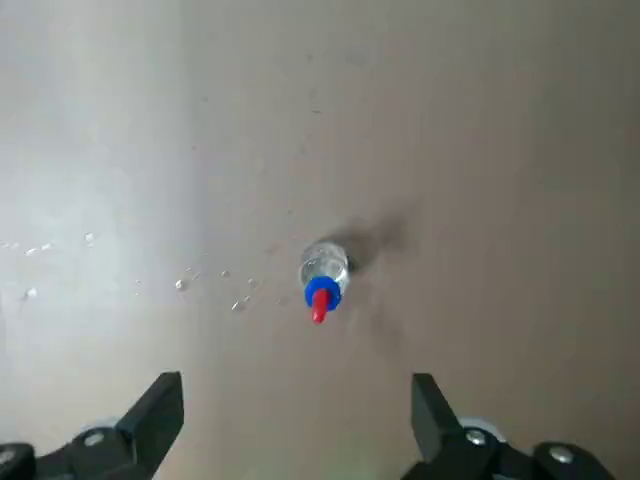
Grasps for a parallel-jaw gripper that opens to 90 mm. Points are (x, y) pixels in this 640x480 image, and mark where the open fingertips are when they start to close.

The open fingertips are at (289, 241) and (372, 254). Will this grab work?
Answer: No

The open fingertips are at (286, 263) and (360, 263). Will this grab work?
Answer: No

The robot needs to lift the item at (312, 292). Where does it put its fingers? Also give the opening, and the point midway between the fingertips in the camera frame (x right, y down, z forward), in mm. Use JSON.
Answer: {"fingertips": [[294, 287], [352, 285]], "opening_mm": 56, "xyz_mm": [2, 43, 378]}

